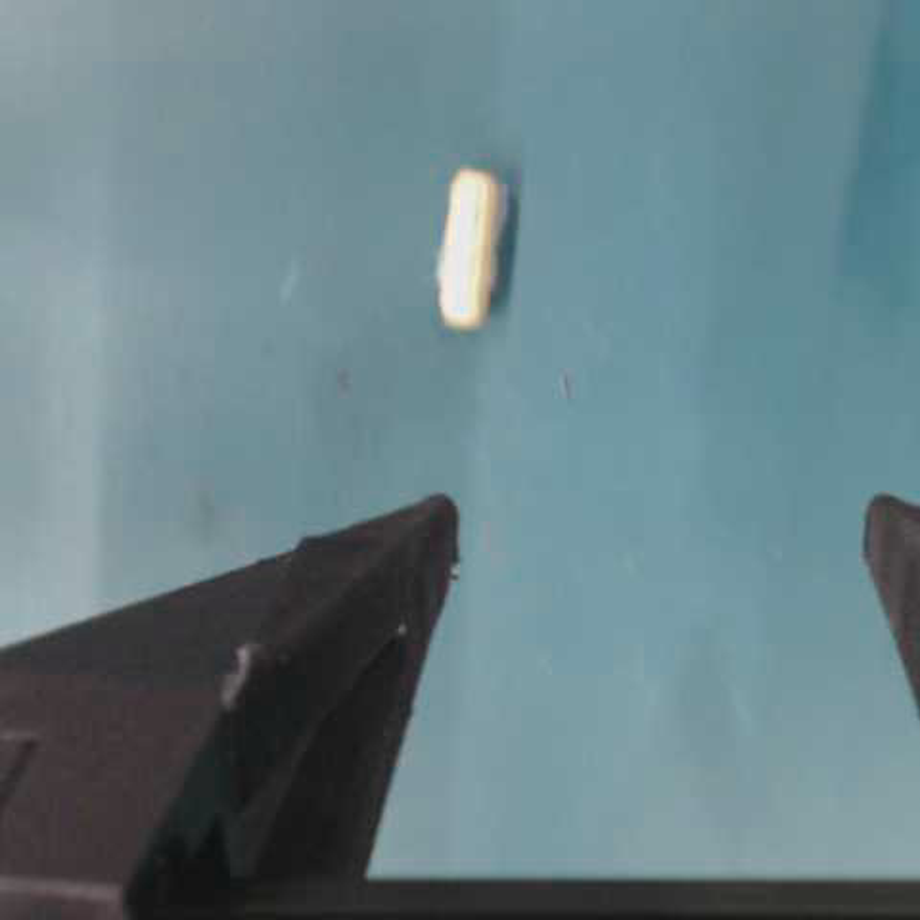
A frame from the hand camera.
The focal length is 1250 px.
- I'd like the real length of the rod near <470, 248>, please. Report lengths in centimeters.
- 2.8cm.
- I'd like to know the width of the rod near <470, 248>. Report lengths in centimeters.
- 1.1cm.
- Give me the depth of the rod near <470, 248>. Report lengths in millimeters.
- 221mm.
